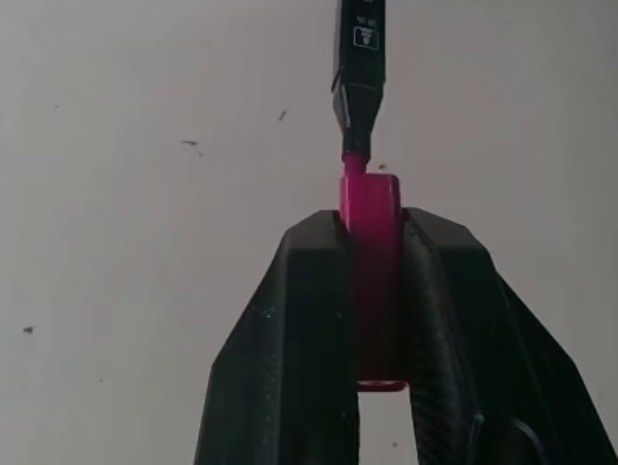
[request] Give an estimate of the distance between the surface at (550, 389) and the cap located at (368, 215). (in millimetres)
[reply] Approx. 38 mm
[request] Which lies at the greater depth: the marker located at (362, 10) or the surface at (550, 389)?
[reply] The marker located at (362, 10)
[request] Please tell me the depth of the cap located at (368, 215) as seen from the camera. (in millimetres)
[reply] Approx. 93 mm
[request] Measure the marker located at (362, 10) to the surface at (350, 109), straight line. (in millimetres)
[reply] Approx. 22 mm
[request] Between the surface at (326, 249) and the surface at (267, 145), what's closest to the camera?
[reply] The surface at (326, 249)
